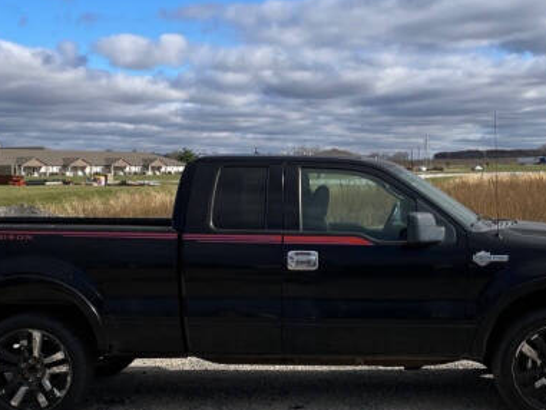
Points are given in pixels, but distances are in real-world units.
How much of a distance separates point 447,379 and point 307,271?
2021 millimetres

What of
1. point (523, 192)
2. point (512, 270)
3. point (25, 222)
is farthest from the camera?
point (523, 192)

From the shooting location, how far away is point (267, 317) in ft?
18.6

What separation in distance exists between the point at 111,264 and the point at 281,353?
4.40 ft

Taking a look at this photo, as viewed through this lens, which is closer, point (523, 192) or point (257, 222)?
point (257, 222)

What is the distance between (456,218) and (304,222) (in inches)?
41.9

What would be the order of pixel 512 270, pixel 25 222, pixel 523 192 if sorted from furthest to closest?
pixel 523 192, pixel 25 222, pixel 512 270

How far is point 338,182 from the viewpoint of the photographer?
5.87 m

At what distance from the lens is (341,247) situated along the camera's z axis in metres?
5.63

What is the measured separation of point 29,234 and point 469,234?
3077mm

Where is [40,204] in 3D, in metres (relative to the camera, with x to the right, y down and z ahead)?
(-10.05, -0.03, 35.36)

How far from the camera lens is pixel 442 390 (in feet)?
21.3

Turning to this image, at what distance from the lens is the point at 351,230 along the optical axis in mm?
5727

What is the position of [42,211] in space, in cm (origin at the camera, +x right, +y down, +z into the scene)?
(-757, 21, 2682)

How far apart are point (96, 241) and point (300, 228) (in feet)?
4.69

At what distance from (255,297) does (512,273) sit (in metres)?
1.76

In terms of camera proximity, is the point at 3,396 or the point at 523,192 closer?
the point at 3,396

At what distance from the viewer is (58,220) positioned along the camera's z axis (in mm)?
6902

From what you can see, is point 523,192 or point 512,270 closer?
point 512,270

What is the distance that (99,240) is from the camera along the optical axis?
5.73 metres

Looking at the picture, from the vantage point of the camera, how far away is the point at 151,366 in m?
7.56

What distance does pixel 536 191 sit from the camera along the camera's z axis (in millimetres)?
22957

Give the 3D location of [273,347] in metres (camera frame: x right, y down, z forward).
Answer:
(0.00, 0.99, 5.69)
